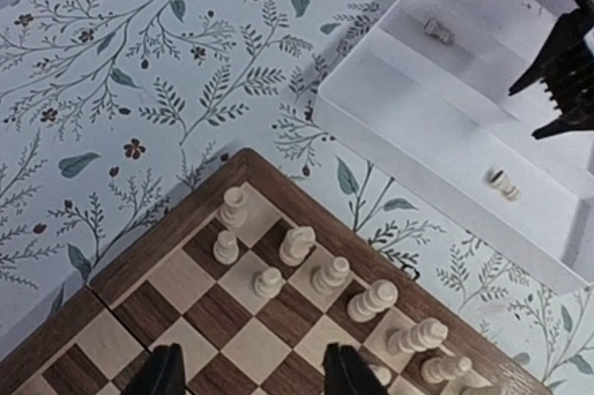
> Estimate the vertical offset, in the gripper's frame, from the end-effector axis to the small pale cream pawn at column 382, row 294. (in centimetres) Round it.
9 centimetres down
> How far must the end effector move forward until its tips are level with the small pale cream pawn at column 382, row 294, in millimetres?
Roughly 104 millimetres
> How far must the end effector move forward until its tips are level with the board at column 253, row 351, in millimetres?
Roughly 105 millimetres
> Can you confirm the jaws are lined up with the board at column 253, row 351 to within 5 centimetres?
No
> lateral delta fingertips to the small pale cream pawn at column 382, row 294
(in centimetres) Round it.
7 centimetres right
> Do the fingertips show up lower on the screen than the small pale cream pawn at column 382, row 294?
Yes
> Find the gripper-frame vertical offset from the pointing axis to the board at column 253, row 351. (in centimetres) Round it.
13 centimetres down
